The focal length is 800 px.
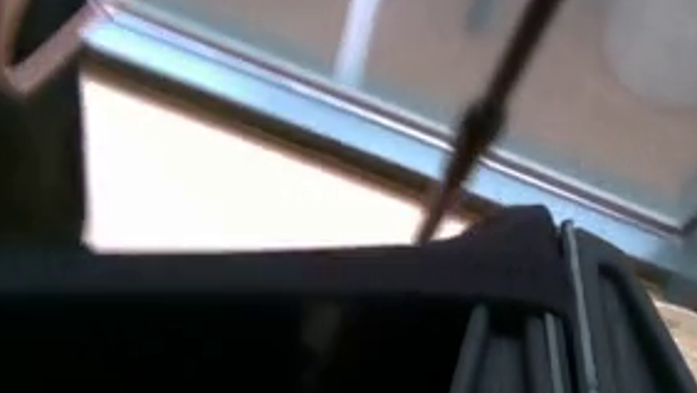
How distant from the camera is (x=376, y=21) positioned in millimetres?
1365

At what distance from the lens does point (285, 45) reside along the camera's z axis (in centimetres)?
146.3

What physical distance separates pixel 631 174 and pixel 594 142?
10.0 centimetres

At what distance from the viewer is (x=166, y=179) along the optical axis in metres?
1.317

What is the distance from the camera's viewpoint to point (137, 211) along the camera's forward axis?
128.2 centimetres

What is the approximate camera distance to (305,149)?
4.595ft

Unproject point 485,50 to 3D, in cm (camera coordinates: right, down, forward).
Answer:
(23.0, -23.9, 134.1)

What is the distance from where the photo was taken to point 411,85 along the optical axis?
4.777 feet

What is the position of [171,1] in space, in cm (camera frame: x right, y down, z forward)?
(-27.5, -31.2, 142.5)

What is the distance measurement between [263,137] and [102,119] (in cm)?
24.2

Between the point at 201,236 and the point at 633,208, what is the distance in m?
0.764

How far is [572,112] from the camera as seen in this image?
132.4 centimetres

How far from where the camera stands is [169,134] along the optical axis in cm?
135.6

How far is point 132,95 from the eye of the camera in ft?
4.533

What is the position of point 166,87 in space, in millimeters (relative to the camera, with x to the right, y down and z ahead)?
(-282, -171, 1400)
